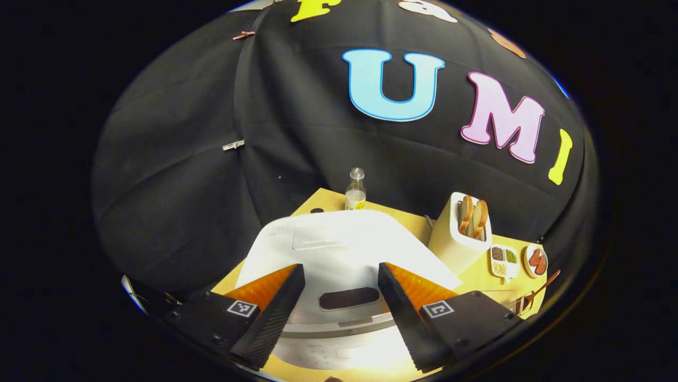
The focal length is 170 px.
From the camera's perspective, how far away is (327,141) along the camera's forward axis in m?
0.58

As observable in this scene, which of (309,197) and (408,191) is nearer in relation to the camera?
(408,191)

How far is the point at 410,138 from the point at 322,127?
0.30 metres

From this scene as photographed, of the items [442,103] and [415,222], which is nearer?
[442,103]

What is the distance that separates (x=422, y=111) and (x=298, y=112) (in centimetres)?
43.5

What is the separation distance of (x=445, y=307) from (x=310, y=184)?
715 mm

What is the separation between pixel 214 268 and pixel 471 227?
1.15 meters

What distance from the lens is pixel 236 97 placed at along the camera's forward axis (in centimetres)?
52.9

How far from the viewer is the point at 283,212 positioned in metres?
0.86

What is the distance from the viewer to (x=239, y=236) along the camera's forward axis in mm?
809

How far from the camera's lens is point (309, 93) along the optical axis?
50.1 cm

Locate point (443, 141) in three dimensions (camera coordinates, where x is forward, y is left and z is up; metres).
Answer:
(0.436, -0.324, 0.193)

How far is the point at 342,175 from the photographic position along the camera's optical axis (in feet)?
2.11

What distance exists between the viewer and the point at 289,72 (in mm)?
459

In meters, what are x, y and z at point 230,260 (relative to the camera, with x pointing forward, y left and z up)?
(0.776, 0.646, -0.432)

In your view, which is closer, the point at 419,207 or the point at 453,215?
the point at 453,215

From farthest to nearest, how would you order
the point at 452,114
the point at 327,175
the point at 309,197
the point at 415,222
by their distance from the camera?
the point at 309,197 → the point at 327,175 → the point at 415,222 → the point at 452,114

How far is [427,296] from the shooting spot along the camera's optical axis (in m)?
0.08

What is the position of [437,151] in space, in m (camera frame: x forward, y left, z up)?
(0.462, -0.309, 0.159)

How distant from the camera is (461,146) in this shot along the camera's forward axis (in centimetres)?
41.5

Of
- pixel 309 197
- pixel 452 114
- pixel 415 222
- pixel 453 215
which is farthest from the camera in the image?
pixel 309 197

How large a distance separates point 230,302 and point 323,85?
0.66 meters

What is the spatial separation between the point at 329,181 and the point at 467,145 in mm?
537
